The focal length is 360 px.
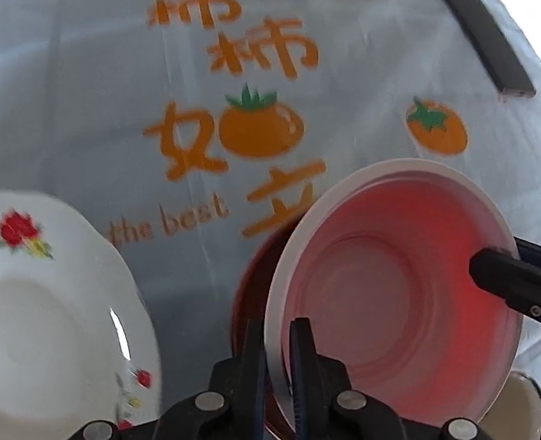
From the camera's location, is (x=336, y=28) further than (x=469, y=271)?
Yes

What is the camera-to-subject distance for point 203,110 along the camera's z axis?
0.235 m

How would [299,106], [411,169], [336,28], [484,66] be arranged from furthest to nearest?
[484,66] → [336,28] → [299,106] → [411,169]

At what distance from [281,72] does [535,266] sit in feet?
0.697

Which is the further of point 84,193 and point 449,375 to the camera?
point 84,193

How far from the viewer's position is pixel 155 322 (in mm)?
192

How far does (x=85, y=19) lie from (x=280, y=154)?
20.6 centimetres

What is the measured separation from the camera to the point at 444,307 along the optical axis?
156 mm

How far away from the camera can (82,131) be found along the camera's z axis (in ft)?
0.709

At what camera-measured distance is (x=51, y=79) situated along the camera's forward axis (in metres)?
0.223

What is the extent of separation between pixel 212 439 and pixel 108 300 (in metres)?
0.112

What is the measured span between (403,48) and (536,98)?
0.194 meters

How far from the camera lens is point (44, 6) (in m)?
0.242

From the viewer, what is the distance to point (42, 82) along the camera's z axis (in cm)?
22.1

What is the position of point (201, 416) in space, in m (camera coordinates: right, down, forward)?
(-0.015, 0.042, 0.070)

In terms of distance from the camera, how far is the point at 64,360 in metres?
0.162

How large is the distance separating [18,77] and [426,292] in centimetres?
31.6

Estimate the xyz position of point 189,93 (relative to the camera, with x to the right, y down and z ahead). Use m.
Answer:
(-0.056, -0.088, 0.237)

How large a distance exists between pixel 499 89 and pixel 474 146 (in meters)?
0.101

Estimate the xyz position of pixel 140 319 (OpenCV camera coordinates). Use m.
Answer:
(-0.059, 0.045, 0.152)

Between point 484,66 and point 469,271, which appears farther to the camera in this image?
point 484,66

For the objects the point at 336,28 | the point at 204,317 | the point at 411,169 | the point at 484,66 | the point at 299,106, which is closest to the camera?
the point at 411,169

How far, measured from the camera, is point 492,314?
0.137 m
